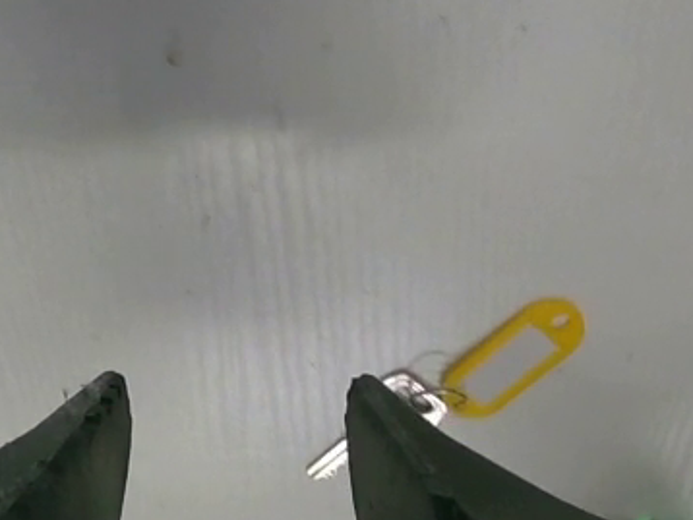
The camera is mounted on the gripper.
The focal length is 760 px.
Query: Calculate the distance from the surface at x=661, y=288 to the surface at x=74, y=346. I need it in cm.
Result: Approx. 17.3 centimeters.
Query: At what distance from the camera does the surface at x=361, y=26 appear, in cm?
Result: Approx. 18.2 centimeters.
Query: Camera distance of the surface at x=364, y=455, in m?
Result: Approx. 0.129 meters.
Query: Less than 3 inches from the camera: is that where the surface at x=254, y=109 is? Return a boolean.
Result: False
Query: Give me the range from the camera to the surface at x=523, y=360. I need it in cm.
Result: Approx. 23.9 centimeters.
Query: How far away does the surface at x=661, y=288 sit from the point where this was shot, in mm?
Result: Approx. 231 millimeters.
